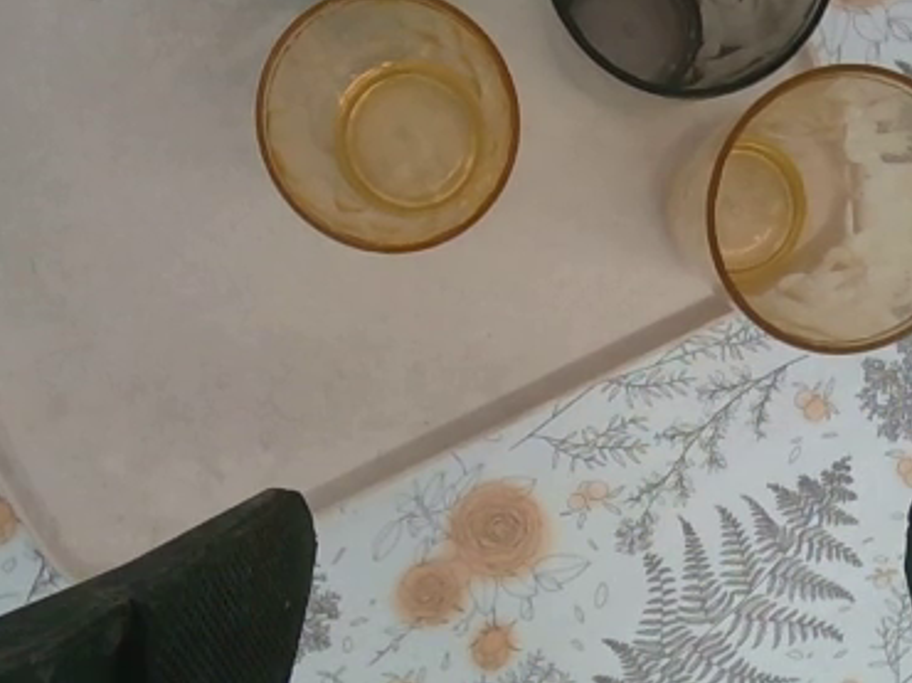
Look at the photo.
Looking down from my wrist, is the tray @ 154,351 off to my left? yes
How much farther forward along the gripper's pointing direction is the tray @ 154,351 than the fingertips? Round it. 7in
